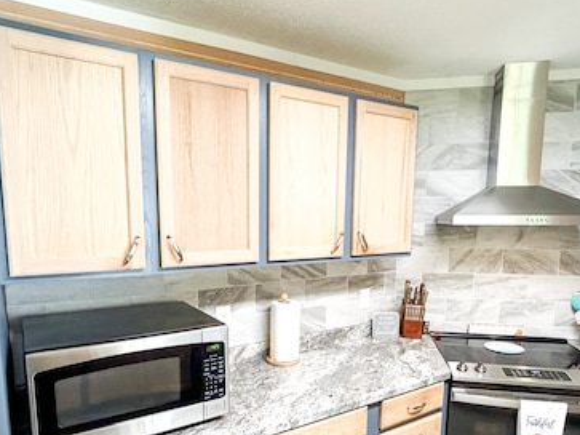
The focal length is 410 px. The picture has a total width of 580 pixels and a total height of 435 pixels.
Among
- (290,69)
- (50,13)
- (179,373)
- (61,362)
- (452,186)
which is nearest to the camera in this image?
(61,362)

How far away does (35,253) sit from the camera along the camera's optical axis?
1.20 metres

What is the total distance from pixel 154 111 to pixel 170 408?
3.20 feet

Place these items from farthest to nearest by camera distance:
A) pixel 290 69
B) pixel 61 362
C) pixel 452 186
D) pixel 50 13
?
pixel 452 186 → pixel 290 69 → pixel 50 13 → pixel 61 362

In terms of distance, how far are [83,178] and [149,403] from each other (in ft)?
2.41

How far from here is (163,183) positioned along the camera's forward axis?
4.63ft

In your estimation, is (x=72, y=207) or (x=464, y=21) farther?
(x=464, y=21)

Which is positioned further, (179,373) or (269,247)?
(269,247)

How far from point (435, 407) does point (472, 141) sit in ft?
4.89

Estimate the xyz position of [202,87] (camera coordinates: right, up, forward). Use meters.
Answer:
(-0.31, 0.44, 1.51)

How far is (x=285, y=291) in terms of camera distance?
2.09 m

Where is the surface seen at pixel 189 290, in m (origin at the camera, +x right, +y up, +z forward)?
(-0.45, -0.33, 1.80)

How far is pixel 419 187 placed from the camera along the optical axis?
8.22ft

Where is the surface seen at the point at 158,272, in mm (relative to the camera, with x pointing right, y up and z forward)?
(-454, -198, 1406)

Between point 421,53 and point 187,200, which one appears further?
point 421,53

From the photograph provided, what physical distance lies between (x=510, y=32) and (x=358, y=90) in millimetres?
711

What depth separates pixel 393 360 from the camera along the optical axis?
1998 mm

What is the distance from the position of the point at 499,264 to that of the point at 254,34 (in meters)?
1.84

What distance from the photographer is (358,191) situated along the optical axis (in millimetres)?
1929

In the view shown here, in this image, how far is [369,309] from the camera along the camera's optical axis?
241 cm

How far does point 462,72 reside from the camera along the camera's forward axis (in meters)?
2.44

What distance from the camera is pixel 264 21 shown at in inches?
71.1

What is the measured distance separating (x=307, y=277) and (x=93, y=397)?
4.05ft
